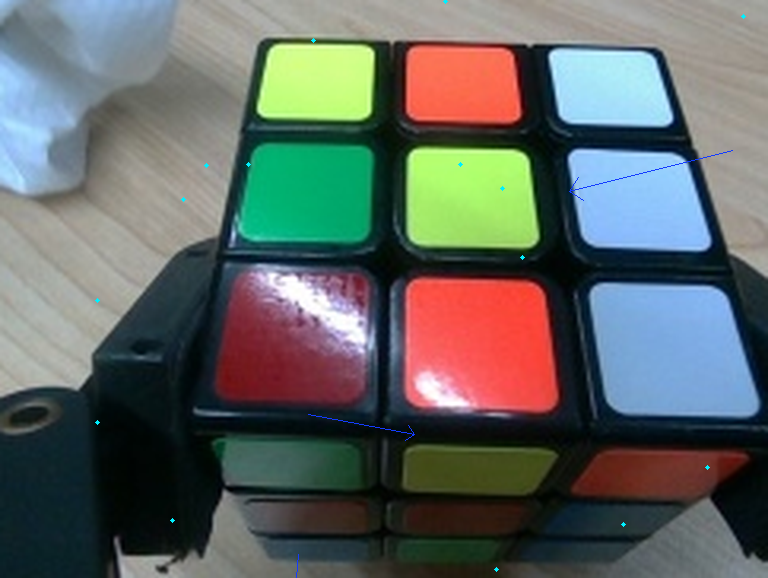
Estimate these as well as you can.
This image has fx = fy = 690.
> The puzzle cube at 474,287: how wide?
0.057 m
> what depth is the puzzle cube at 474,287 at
0.076 m
